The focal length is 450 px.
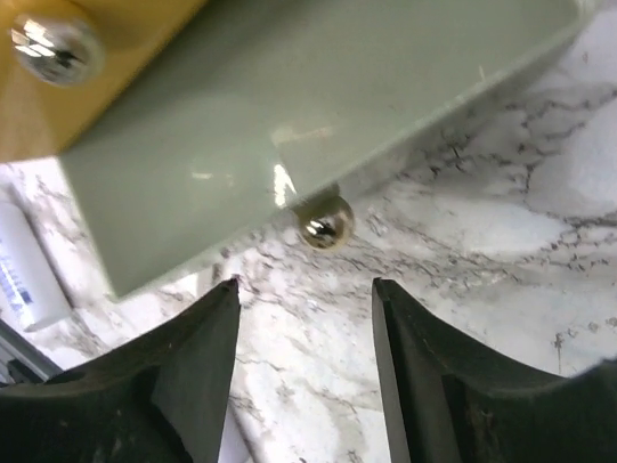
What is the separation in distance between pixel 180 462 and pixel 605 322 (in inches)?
6.84

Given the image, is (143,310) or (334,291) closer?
(334,291)

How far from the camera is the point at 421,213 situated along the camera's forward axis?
217mm

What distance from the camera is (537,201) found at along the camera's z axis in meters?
0.185

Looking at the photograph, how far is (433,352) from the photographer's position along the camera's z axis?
84 mm

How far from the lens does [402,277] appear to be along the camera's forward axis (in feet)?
0.757

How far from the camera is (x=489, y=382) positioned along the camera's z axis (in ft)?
0.209

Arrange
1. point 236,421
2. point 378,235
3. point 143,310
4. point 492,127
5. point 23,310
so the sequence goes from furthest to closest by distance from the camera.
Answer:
point 23,310 > point 143,310 > point 236,421 > point 378,235 > point 492,127

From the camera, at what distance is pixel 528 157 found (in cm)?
18.3

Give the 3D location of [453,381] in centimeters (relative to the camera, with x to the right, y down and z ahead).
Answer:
(2.1, 2.2, 6.5)

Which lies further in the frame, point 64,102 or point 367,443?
point 367,443

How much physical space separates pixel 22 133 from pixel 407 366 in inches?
7.10

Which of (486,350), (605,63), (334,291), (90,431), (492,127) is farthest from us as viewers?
(334,291)

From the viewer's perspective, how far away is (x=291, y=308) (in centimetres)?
28.2

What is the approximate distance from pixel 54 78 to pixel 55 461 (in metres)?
0.106

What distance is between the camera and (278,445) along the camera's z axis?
0.318 meters

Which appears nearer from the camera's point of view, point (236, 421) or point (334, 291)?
point (334, 291)

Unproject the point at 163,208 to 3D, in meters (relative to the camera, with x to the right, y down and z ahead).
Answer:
(-0.069, -0.011, 0.215)

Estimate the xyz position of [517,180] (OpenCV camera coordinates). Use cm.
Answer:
(9.0, -2.2, 18.8)

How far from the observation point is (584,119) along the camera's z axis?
16.8cm

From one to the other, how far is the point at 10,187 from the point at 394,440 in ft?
1.668

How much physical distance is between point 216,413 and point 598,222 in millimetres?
159

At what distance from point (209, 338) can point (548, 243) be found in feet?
0.488
